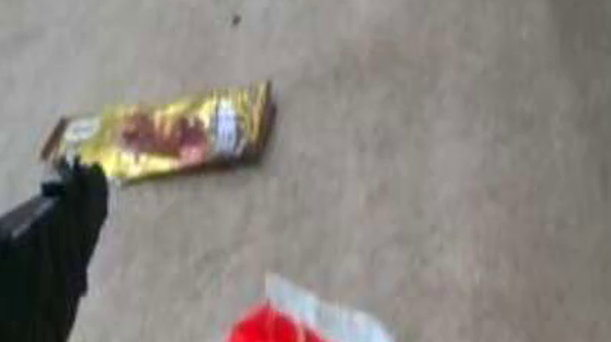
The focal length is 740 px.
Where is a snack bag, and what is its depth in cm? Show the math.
Pixel: (207, 130)
Edge pixels: (41, 156), (270, 120)
Size in pixels = √((270 - 41)² + (156 - 120)²) = 232 px
Physical size ≈ 20.9 cm
Distance from the camera = focal length × physical size / size in pixels = 740 × 20.9 / 232 = 66.7 cm
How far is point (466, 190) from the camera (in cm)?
53.2
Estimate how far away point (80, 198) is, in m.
0.11
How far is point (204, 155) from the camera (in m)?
0.60
